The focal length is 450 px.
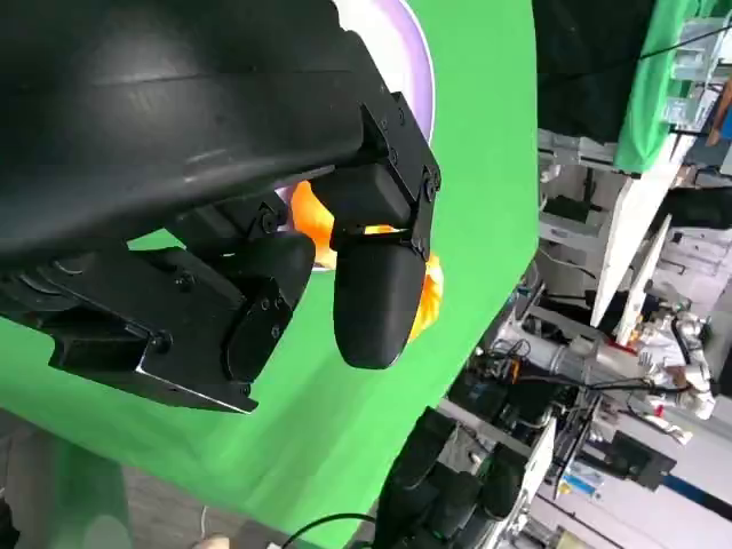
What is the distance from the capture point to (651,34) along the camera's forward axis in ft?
2.51

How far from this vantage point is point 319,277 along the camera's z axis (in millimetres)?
370

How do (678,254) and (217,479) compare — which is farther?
(678,254)

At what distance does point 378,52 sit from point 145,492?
1208 millimetres

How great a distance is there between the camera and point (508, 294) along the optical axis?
0.77 meters

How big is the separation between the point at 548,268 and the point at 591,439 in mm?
1251

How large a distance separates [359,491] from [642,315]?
252.0cm

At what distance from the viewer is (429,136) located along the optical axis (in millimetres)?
390

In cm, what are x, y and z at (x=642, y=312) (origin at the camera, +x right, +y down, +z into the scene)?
(154.0, 21.0, 255.0)

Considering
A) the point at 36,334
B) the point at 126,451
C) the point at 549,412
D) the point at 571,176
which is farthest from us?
the point at 571,176

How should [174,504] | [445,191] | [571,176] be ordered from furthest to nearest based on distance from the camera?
[571,176] > [174,504] > [445,191]

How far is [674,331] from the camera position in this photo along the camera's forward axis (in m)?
2.31

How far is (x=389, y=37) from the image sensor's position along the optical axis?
0.34 metres

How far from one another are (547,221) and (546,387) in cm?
144.5

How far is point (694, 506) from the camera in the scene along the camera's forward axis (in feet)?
8.75

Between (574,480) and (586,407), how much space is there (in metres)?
0.56

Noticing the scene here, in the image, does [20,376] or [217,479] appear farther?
[217,479]

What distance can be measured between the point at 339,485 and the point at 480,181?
1.297 feet

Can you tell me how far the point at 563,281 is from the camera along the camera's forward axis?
345.3 cm

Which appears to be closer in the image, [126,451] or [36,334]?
[36,334]

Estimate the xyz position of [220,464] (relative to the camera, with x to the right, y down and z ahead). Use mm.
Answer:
(-117, 146, 345)

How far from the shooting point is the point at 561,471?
2759 mm

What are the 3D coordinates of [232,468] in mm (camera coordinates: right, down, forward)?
(-111, 154, 357)
